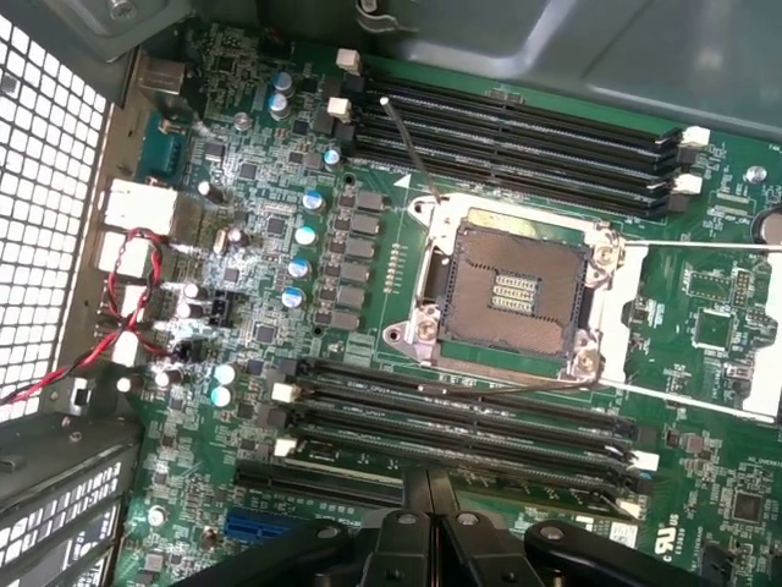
Input: Estimate, in the real 3D scene, the distance from the motherboard at x=539, y=318 to the CPU socket at x=526, y=287.
Output: approx. 0.6 inches
